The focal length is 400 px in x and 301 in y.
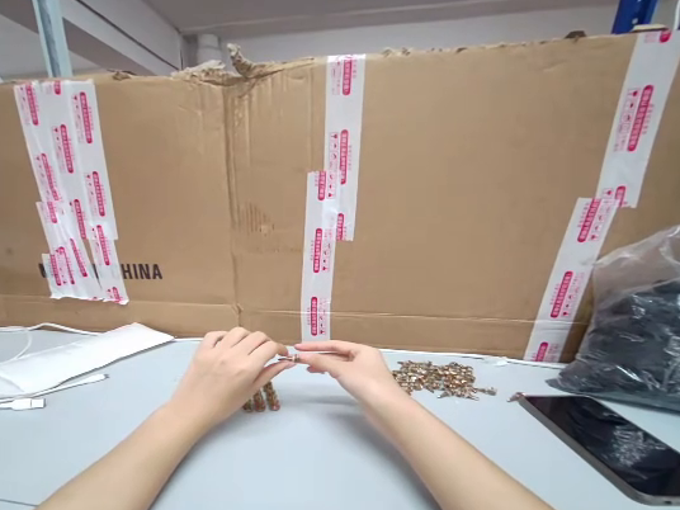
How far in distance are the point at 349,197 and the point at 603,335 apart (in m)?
0.371

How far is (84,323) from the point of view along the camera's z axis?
24.77 inches

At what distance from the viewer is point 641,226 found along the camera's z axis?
1.795 feet

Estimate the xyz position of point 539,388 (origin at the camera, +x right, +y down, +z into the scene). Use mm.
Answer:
(231, 208, 472)

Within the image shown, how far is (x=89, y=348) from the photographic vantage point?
502mm

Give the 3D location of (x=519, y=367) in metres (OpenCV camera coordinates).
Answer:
(0.234, 0.199, 0.533)

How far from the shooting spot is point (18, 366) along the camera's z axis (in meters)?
0.431

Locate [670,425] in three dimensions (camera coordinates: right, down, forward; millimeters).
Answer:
(313, 218, 394)

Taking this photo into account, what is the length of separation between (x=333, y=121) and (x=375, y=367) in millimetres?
401

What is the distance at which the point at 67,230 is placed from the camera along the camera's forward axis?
59.1 centimetres

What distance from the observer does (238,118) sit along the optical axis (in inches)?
21.70

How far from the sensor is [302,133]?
1.797 ft

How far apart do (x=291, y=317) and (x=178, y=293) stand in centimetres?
19.2

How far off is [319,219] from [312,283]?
0.120m

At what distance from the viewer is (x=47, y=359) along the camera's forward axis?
45.7 centimetres

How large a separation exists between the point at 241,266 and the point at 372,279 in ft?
0.643

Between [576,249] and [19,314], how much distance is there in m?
0.888

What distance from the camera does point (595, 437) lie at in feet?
1.588
